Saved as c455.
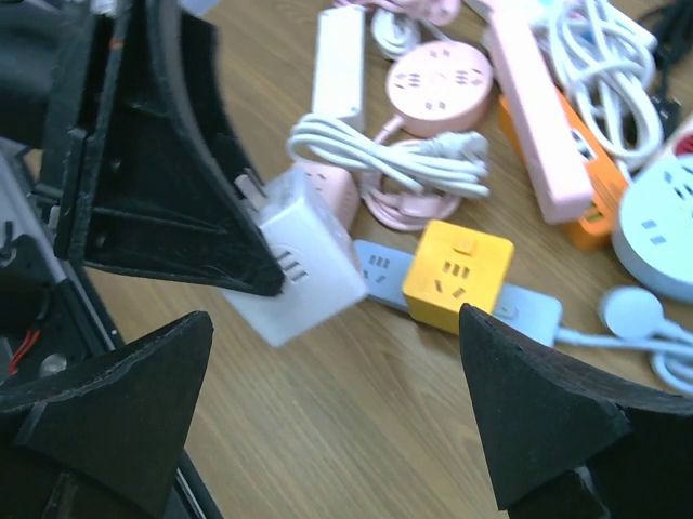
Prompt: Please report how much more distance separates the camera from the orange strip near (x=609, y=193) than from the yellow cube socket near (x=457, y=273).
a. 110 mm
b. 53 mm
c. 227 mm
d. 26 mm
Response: b

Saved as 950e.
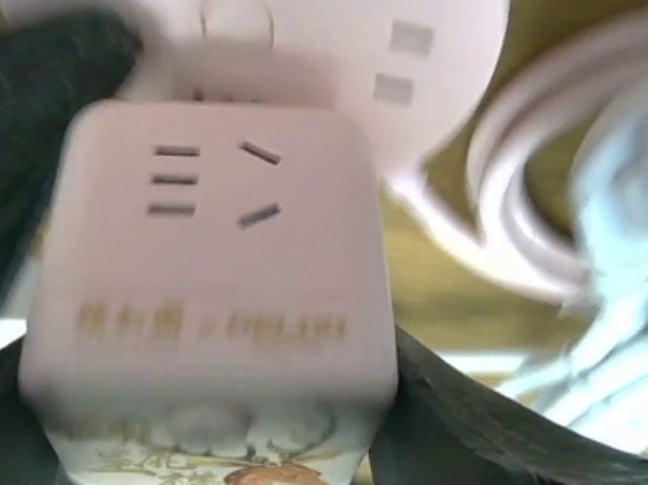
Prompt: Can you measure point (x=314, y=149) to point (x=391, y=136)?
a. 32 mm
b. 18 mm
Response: a

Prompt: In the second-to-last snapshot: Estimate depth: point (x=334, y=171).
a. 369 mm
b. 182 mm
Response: a

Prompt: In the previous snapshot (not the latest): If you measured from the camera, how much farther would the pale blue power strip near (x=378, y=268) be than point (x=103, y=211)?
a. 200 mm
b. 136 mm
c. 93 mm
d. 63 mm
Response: a

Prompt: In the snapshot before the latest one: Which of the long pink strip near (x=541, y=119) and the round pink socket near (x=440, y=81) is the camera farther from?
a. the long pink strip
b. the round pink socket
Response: b

